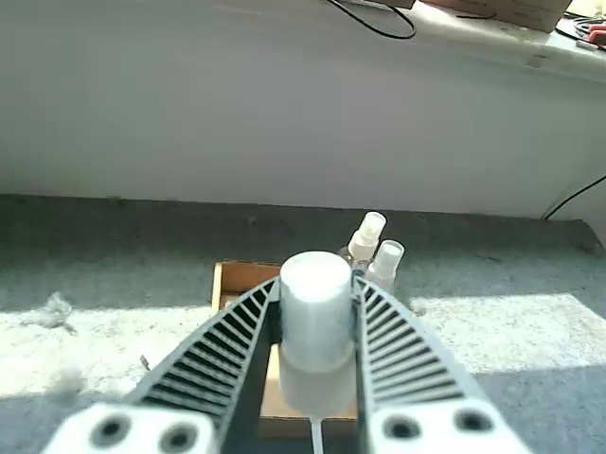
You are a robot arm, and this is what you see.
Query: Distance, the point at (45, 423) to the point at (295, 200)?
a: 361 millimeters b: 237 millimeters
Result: a: 361 millimeters
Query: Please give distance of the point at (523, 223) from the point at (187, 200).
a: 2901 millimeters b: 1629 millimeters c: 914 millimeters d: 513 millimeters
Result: d: 513 millimeters
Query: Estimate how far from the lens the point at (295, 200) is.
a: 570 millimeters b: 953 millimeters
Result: a: 570 millimeters
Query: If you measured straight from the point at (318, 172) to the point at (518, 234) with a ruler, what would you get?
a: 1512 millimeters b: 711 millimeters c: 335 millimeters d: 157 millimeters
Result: c: 335 millimeters
